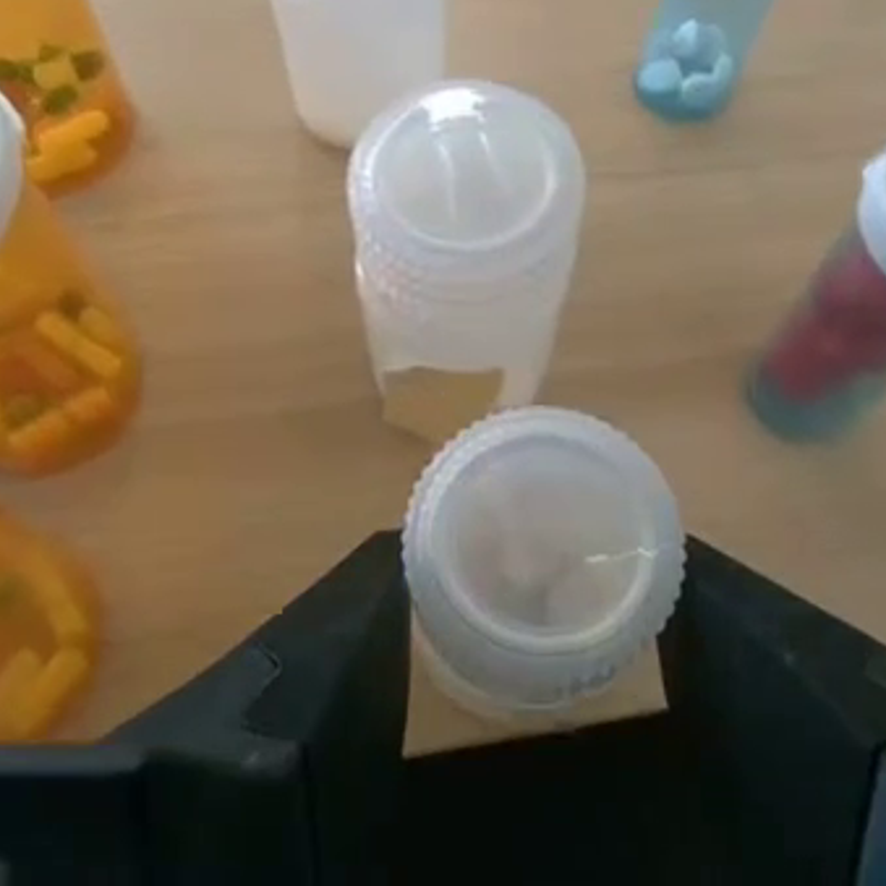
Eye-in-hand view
open gripper how much for the white bottle (centimetres)? Answer in JSON.
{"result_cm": 3.1}
Depth estimate for the white bottle, please. (Unit: centimetres) Answer in JSON.
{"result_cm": 9.5}
